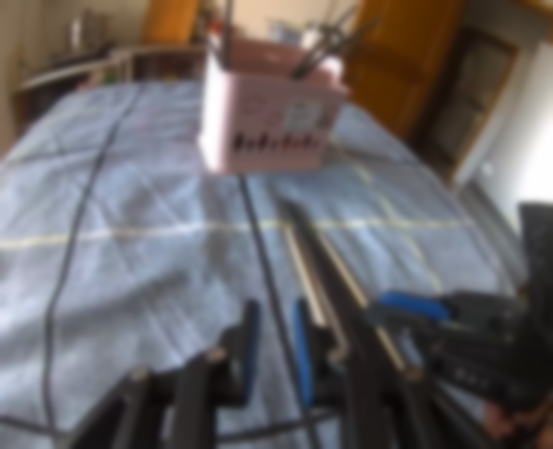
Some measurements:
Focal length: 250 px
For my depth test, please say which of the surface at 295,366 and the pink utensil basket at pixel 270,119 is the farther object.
the pink utensil basket at pixel 270,119
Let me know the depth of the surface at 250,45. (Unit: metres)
0.243 m
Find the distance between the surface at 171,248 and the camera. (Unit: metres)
0.178 m
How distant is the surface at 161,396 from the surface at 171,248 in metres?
0.132 m
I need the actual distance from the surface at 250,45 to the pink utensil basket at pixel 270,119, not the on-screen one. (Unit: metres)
0.113 m
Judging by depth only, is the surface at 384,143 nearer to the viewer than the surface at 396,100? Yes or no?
yes
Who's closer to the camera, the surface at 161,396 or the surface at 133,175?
the surface at 161,396
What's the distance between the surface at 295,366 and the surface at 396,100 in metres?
1.853 m
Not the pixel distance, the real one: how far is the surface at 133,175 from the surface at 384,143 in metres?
0.442 m
